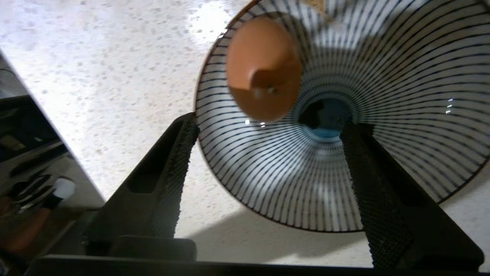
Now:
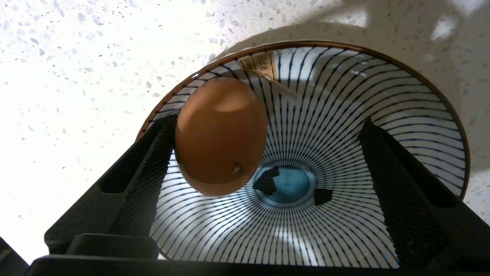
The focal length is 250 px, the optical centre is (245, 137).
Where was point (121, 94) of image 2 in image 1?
[183, 31]
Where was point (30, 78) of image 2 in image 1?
[113, 21]
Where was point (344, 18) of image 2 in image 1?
out of view
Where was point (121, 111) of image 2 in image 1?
[182, 48]
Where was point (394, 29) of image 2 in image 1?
out of view
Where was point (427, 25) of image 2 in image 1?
out of view
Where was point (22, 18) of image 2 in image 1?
out of view
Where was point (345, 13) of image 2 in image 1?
out of view
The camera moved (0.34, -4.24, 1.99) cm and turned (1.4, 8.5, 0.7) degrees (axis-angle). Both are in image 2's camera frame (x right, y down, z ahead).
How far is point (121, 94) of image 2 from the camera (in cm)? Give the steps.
Same point in image 1: (183, 31)
Lens distortion: small
Corrected for the turn = (183, 31) rotated by (-1.4, -8.5, -0.7) degrees = (141, 34)
Disparity in y = 34 - 94 = -60 px
Pixels from centre = 34 - 137 = -103 px
Depth = (focal length × move down - pixels from centre × move ahead) / disparity = (250 × (-4.24) - (-103) × 1.99) / (-60) = (-1060 - (-204.97)) / (-60) = -855.03 / (-60) = 14.3 cm
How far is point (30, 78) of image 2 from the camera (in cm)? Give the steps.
Same point in image 1: (113, 21)
Lens distortion: small
Corrected for the turn = (113, 21) rotated by (-1.4, -8.5, -0.7) degrees = (62, 19)
Disparity in y = 19 - 78 = -59 px
Pixels from centre = 19 - 137 = -118 px
Depth = (focal length × move down - pixels from centre × move ahead) / disparity = (250 × (-4.24) - (-118) × 1.99) / (-59) = (-1060 - (-234.82)) / (-59) = -825.18 / (-59) = 14.0 cm
